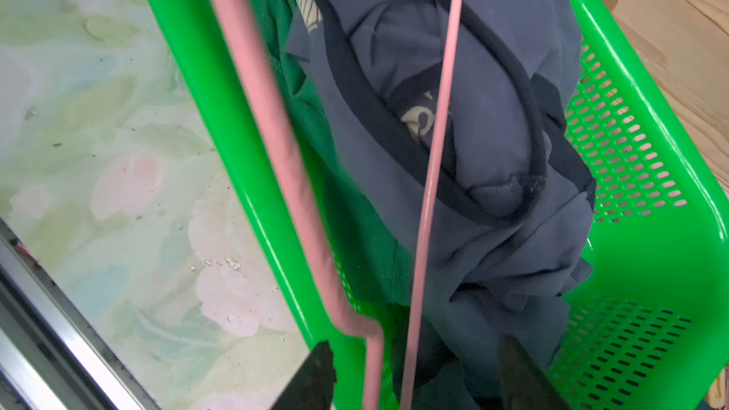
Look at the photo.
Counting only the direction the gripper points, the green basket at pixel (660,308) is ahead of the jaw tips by 9.9 cm.
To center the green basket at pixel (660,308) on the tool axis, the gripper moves 17.0 cm to the right and 9.5 cm down.
